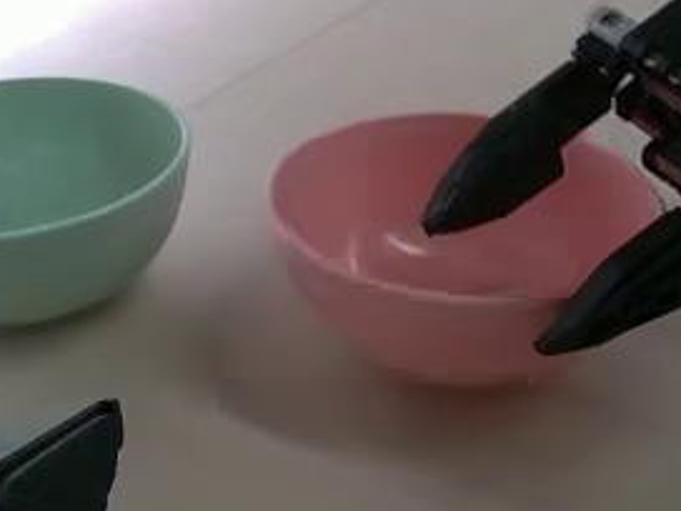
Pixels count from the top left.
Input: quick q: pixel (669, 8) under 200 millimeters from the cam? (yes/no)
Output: no
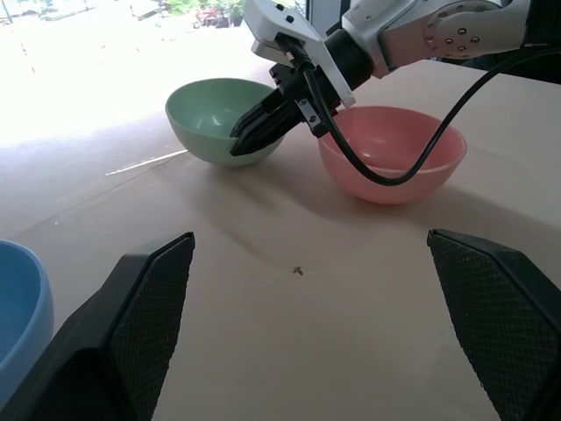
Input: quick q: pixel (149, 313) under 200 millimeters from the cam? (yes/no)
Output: yes
